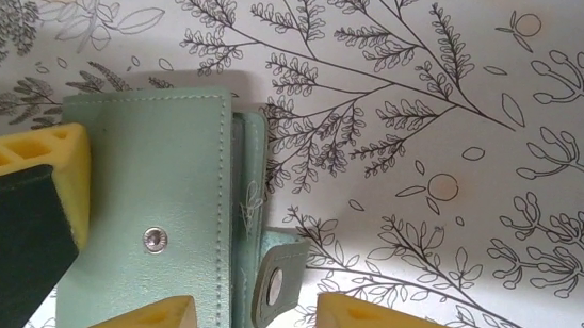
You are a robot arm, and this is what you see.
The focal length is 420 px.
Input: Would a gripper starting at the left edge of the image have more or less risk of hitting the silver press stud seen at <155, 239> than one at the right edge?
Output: more
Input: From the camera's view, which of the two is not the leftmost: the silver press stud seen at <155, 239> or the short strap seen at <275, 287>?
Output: the short strap
